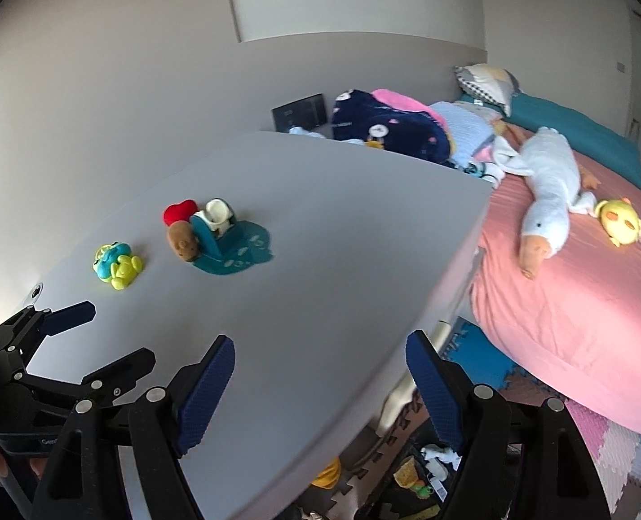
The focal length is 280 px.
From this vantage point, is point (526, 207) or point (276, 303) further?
point (526, 207)

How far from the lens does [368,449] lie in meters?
0.690

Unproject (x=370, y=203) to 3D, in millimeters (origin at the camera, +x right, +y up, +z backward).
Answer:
(54, 62, -293)

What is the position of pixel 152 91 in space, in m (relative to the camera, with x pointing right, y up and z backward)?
(-0.296, 0.300, -0.351)

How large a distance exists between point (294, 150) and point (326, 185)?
14.3 cm

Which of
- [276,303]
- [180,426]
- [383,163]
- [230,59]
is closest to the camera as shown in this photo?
[180,426]

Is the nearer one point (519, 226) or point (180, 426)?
point (180, 426)

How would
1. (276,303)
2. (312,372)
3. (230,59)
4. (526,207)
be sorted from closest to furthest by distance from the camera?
(312,372) < (276,303) < (230,59) < (526,207)

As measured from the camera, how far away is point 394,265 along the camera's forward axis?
22.3 cm

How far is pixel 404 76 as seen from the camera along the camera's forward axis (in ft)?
2.870

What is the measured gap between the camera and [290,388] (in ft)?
0.528

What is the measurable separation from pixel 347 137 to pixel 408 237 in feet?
1.488

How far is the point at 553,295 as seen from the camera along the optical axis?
1.722 feet

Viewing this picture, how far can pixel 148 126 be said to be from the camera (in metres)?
0.380

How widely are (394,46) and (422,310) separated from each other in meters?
1.020

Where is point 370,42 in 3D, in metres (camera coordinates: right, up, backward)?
(0.159, 0.699, -0.671)

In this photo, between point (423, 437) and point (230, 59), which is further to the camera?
point (423, 437)

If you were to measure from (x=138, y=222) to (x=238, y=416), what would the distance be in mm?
339

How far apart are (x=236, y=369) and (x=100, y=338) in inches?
6.46

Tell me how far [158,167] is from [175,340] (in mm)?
384

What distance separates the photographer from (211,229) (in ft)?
0.781

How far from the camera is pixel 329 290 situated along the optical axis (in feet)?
0.703

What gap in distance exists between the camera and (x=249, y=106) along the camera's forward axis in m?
0.516
